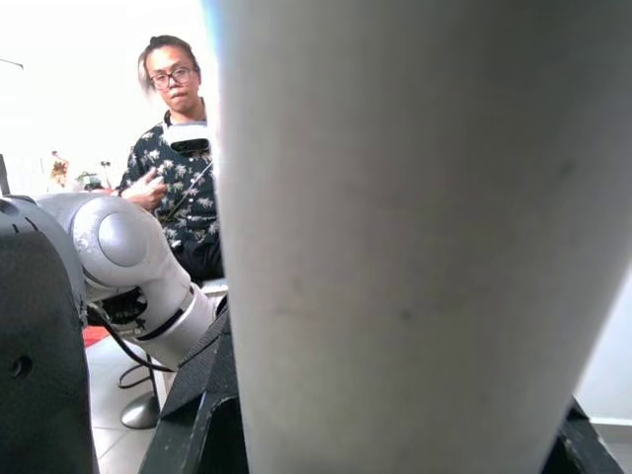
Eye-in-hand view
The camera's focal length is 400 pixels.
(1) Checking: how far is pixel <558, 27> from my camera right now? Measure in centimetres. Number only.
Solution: 3.7
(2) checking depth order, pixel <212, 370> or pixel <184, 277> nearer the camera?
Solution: pixel <212, 370>
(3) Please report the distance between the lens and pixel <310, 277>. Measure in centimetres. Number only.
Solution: 5.0
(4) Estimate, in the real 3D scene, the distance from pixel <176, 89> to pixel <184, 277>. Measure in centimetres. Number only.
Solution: 104.9
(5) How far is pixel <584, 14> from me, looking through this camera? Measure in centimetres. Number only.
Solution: 3.7
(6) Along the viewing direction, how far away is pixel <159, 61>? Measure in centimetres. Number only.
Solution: 117.9
